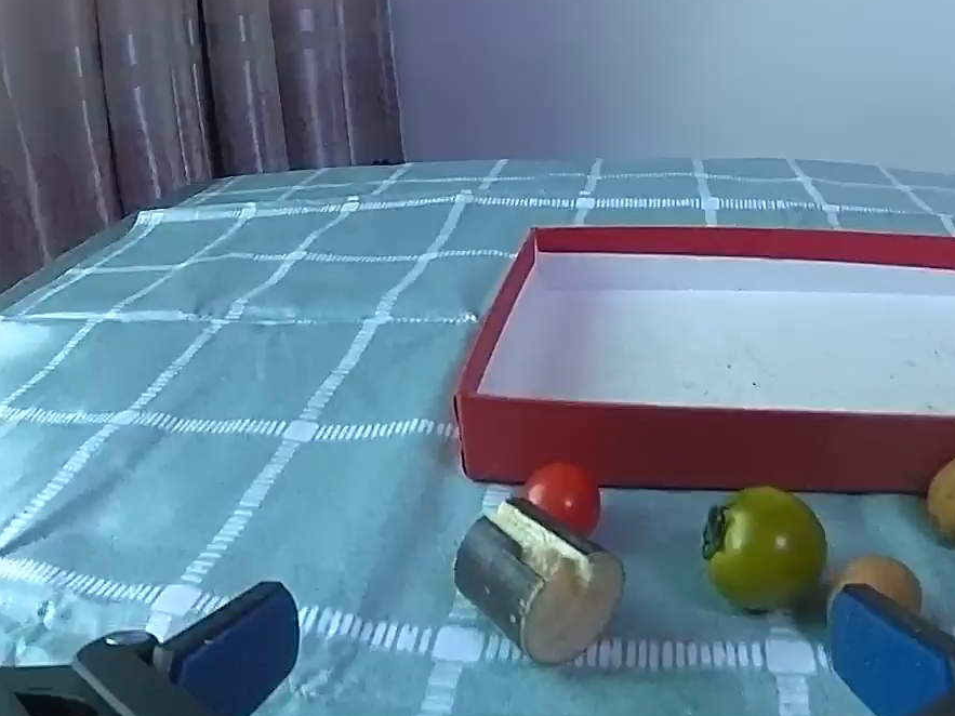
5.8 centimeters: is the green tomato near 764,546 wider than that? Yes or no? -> no
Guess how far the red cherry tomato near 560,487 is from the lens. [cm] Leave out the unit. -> 24
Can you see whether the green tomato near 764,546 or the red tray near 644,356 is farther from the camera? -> red tray
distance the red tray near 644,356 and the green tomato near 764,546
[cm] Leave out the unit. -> 16
